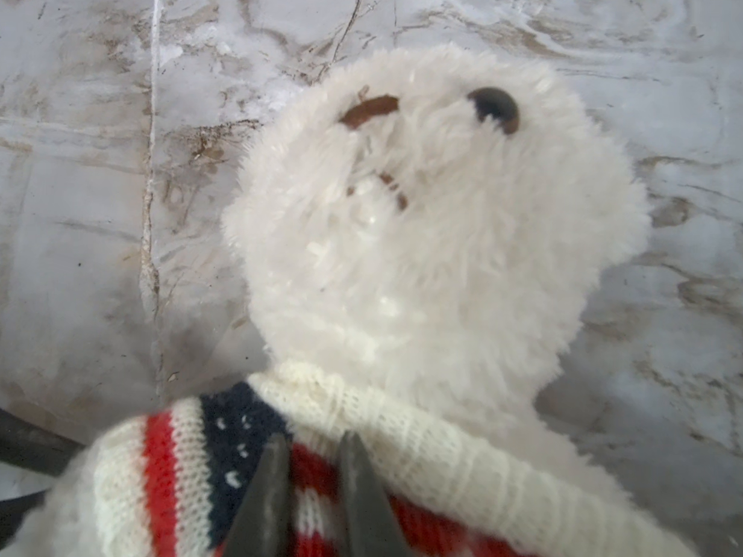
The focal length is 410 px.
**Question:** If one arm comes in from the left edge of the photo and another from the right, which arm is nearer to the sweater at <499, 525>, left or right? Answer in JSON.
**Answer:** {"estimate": "right"}

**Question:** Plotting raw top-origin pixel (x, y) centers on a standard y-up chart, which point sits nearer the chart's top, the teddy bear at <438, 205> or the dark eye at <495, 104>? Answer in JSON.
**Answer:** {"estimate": "the teddy bear"}

